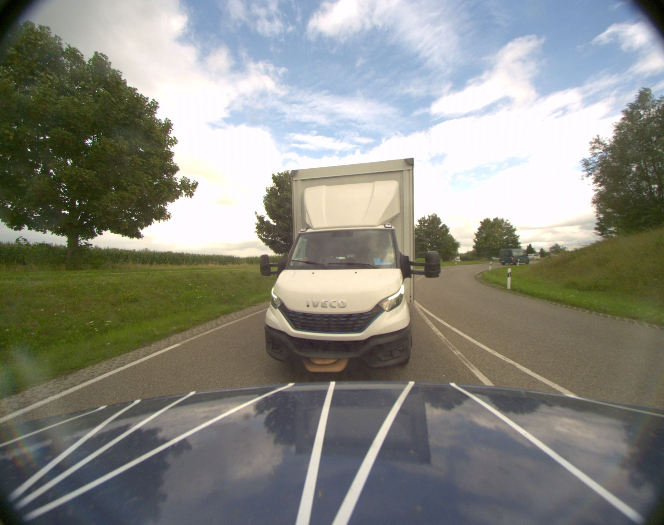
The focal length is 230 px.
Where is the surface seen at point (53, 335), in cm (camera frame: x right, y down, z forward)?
(-600, 151, 499)

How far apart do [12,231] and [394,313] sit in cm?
1665

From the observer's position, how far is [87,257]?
11.5 meters

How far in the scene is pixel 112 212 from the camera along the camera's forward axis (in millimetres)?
9962

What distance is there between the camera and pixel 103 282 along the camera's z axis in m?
7.12

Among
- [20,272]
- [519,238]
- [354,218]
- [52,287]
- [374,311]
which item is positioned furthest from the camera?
[519,238]

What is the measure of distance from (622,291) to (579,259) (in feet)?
23.1

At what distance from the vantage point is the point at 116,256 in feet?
72.3

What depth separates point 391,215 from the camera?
4.21 meters

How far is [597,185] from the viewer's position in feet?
59.4

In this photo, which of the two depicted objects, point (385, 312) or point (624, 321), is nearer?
point (385, 312)

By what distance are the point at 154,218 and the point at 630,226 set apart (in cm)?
3107

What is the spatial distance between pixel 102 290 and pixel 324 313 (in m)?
7.72

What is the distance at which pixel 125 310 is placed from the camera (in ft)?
21.8

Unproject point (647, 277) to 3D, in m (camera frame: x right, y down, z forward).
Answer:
(13.17, 0.51, 9.77)

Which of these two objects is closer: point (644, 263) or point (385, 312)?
point (385, 312)

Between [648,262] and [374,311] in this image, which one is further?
[648,262]

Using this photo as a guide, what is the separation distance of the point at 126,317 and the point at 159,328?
122 cm

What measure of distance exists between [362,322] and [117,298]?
7.78 metres

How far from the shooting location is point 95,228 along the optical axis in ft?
38.1

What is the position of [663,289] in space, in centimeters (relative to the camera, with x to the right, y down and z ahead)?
(1248, 90, 882)

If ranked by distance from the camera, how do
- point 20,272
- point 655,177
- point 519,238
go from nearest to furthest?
point 20,272
point 655,177
point 519,238

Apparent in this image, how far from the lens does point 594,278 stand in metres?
11.7
